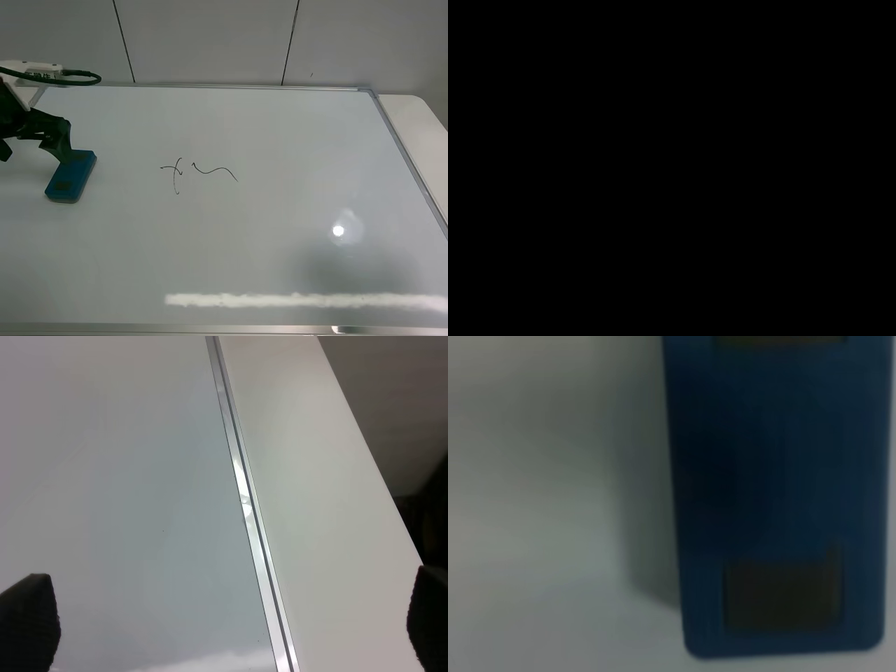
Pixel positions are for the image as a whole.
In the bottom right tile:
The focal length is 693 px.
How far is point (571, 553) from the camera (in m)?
0.191
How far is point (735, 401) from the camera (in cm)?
15.5
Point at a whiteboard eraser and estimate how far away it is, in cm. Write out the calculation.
Position in the image: (778, 458)
Edge pixels: (671, 461), (888, 461)
Span in pixels = 888 - 671 = 217 px
Actual span ≈ 5.0 cm
Depth = focal length · actual span / span in pixels = 693 · 5.0 / 217 = 16.0 cm
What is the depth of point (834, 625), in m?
0.171
